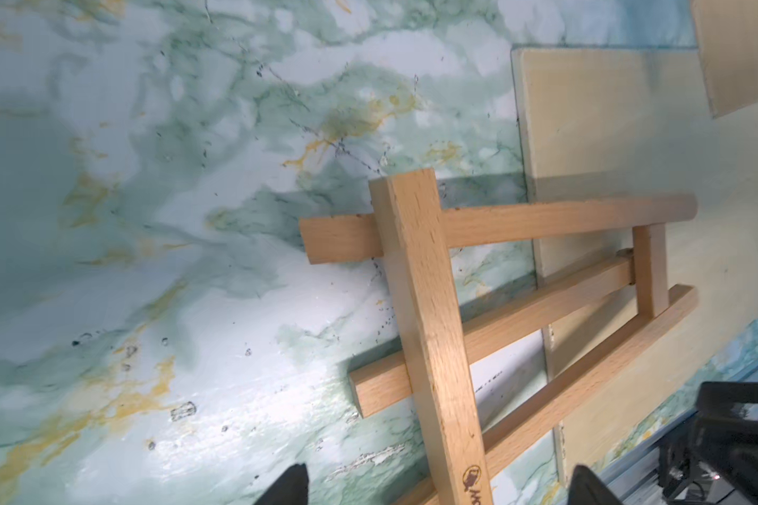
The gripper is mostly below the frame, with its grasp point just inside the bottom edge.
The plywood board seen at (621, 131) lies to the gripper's right.
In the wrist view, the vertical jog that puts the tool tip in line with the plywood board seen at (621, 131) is 0.061 meters up.
